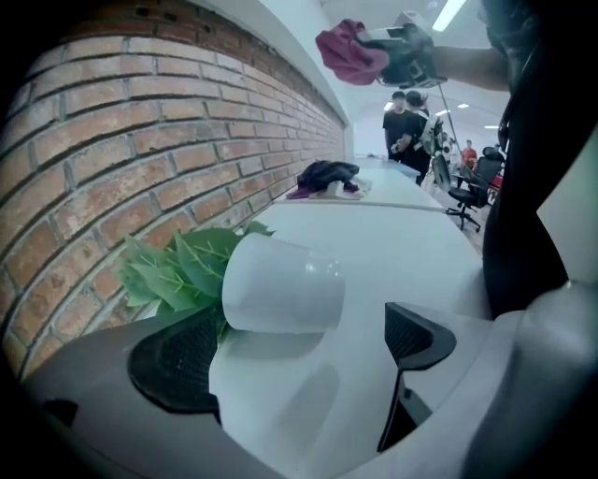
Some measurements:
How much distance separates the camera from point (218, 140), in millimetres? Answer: ~299 mm
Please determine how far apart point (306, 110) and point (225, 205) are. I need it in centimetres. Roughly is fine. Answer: ~90 cm
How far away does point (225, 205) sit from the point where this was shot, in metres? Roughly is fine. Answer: ~0.36 m
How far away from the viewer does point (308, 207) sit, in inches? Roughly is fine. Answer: ~19 in
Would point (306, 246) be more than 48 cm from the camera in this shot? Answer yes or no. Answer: No
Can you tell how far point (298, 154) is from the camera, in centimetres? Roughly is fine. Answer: ~75 cm
